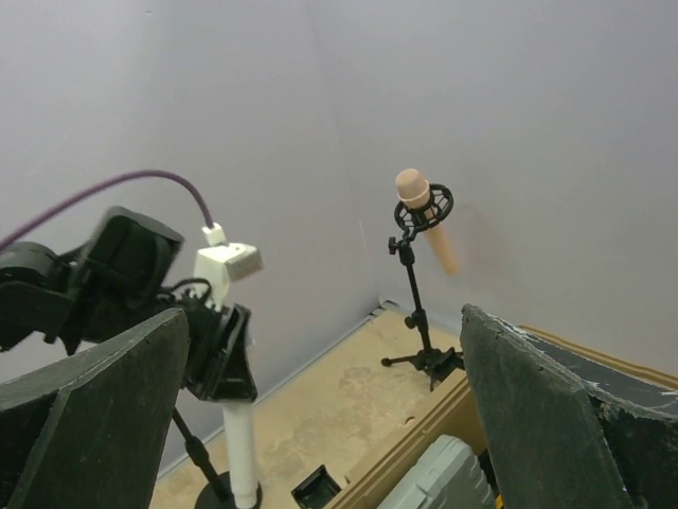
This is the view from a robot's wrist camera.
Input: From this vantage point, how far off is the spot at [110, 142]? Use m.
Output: 0.713 m
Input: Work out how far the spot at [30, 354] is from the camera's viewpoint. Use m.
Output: 0.697 m
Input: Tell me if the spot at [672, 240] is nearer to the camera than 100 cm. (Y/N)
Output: Y
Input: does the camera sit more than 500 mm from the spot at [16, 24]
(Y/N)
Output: Y
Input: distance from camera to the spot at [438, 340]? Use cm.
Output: 93.2 cm
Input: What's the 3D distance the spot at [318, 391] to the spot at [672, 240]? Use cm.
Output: 61.9 cm
